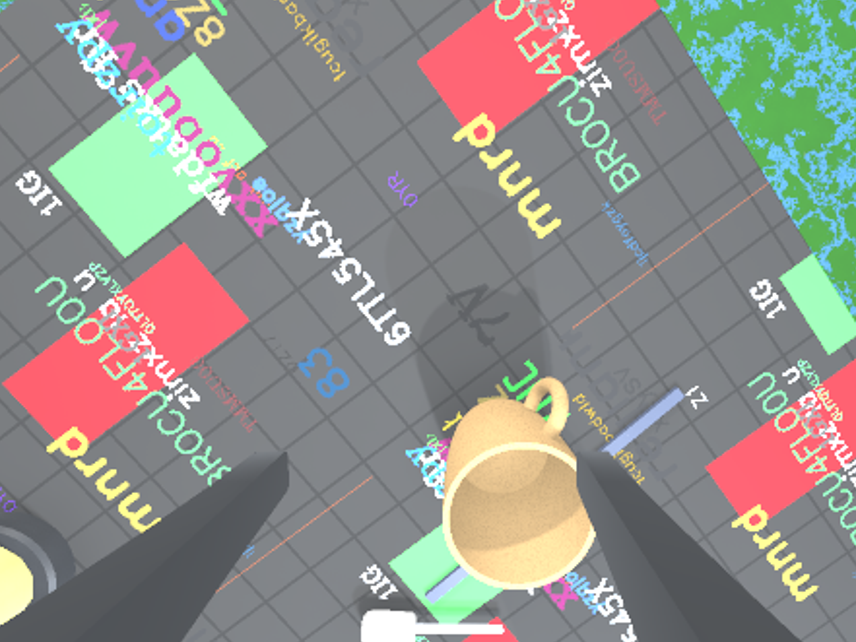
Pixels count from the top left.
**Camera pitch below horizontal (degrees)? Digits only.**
82

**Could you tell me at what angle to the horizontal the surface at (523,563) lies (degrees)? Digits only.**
89

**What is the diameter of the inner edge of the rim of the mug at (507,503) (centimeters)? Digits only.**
8

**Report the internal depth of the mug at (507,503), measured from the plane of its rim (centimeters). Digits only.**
9

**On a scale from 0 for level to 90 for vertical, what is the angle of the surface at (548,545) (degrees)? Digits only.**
89

